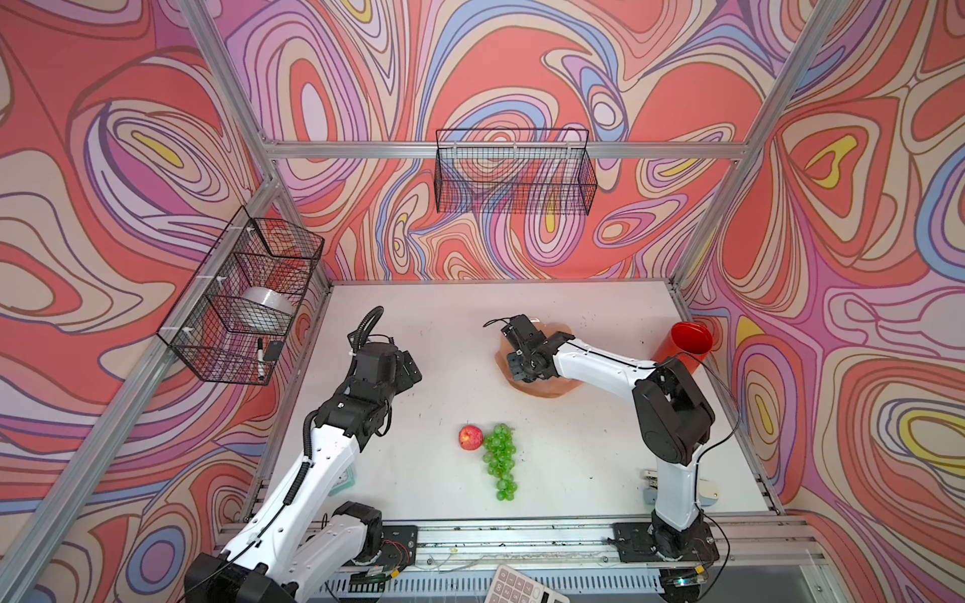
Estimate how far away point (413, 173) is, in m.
0.991
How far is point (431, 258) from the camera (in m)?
1.215
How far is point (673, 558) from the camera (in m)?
0.679
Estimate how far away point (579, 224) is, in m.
1.128
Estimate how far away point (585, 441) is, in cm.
89.7
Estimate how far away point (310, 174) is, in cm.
97.9
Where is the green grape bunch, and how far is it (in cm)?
(498, 444), 82.5 cm
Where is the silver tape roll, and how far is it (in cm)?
(260, 310), 71.2 cm
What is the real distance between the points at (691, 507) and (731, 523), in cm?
28.3
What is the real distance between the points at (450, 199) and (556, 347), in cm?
60.1
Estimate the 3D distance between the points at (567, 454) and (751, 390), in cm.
51.1
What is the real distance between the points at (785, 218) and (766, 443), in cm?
53.3
